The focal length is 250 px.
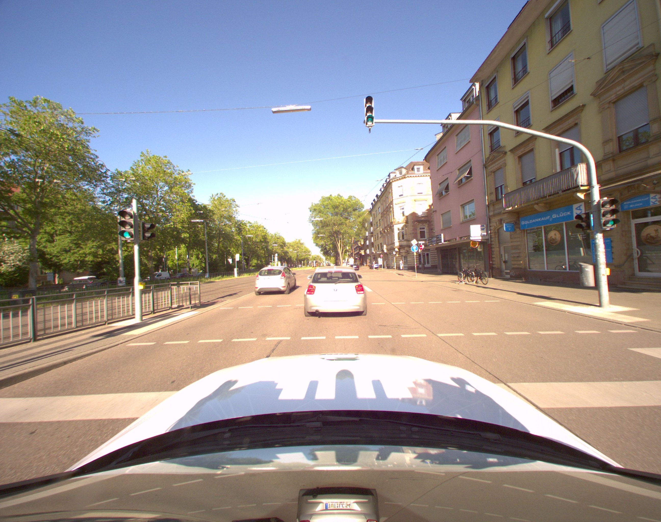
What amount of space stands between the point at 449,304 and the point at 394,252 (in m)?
35.3

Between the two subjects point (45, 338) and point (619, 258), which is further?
point (619, 258)

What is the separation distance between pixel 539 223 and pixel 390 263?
36223 mm

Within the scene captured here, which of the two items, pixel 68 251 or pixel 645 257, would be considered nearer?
pixel 645 257

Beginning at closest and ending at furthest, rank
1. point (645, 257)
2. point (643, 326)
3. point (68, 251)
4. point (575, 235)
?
point (643, 326) → point (645, 257) → point (575, 235) → point (68, 251)

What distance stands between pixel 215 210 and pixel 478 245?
4379 centimetres

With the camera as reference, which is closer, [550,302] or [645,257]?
[550,302]

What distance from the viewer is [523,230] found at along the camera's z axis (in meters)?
14.7

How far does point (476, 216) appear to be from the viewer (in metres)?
19.2

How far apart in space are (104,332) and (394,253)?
40442 millimetres

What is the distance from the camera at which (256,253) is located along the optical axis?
7855cm

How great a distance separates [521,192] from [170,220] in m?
38.7

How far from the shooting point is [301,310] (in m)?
7.79

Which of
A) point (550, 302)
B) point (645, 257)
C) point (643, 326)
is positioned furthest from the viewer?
point (645, 257)

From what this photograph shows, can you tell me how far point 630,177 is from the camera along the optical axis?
9278mm

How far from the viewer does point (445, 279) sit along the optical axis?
18028mm

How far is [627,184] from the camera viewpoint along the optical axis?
9.21 m

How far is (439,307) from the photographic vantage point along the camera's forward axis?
7932 mm

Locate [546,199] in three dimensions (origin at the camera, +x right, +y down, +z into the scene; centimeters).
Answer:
(1036, -292, 1211)

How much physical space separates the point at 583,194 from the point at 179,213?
135 feet

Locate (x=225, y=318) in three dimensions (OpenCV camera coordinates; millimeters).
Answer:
(-3100, 1658, 6990)

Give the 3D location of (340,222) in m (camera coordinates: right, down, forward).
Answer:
(1.15, -8.02, 54.34)

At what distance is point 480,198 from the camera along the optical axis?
18.5 m
